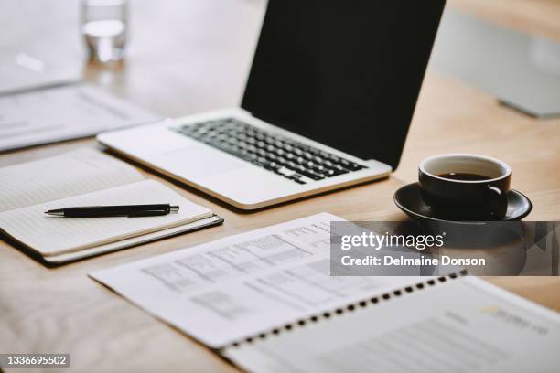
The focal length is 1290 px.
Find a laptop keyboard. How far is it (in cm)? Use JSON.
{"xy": [269, 151], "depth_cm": 146.2}
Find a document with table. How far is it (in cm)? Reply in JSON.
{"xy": [244, 282], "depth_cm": 116.3}
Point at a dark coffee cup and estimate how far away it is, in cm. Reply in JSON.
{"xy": [465, 186], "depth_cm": 125.3}
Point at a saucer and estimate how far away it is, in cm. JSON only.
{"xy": [424, 212], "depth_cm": 130.5}
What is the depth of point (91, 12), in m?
1.90
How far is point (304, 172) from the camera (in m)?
1.40
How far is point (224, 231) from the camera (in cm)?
128.3
